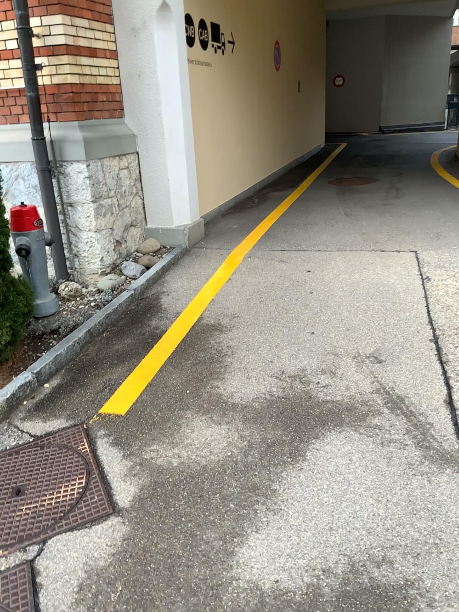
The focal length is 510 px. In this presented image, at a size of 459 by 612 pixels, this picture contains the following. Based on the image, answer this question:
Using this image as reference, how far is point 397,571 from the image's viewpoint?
172 cm

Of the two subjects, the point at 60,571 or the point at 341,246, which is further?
the point at 341,246

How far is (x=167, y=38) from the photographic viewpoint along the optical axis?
4562 millimetres

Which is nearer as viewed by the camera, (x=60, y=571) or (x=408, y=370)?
(x=60, y=571)

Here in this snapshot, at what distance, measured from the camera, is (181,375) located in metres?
3.00

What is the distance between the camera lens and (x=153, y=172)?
4965 mm

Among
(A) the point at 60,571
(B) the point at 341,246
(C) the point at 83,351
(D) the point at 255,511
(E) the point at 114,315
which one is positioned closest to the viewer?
(A) the point at 60,571

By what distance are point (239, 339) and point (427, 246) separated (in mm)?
2373

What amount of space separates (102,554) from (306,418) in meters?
1.13

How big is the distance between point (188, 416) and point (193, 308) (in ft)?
4.40

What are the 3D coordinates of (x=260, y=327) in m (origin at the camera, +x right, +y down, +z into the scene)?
(0.22, 0.19, 3.48)

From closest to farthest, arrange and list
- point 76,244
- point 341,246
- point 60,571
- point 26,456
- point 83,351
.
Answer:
point 60,571, point 26,456, point 83,351, point 76,244, point 341,246

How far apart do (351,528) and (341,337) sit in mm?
1535

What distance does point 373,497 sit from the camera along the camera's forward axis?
2008mm

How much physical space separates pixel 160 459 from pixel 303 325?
1.51m

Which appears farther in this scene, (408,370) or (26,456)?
(408,370)

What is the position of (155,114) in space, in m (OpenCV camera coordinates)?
(-0.69, -1.73, 4.76)

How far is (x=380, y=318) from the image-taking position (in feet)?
11.4

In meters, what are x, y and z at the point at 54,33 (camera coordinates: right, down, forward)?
(-1.38, -2.11, 4.02)

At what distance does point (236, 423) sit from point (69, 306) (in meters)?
2.00

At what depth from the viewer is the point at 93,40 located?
427 cm

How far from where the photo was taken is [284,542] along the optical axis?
185 centimetres

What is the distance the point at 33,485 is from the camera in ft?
7.39
